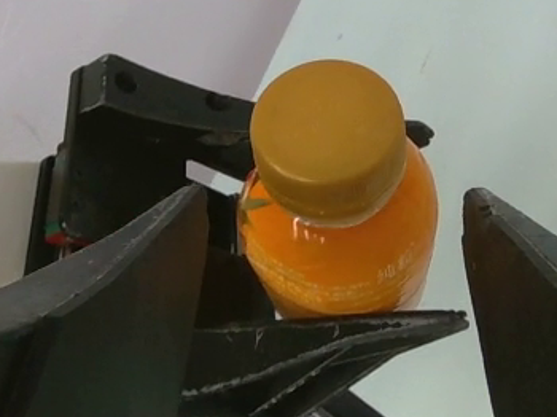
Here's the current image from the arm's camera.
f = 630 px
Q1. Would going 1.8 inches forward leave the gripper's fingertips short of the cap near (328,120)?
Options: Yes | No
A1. No

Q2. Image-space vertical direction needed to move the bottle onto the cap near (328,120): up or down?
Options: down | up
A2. up

